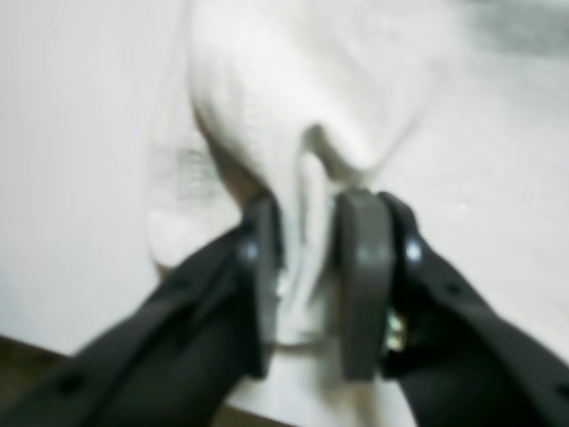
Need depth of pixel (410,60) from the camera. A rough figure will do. Approx. 100 millimeters.
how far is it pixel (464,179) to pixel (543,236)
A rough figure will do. Approx. 23 millimeters.
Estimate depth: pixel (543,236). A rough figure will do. Approx. 100 millimeters.
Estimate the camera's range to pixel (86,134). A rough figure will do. Approx. 123 millimeters.
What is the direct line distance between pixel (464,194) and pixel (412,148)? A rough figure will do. Approx. 17 millimeters.
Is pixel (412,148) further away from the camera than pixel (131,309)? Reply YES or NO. NO.
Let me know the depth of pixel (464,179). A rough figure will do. Approx. 105 millimeters.
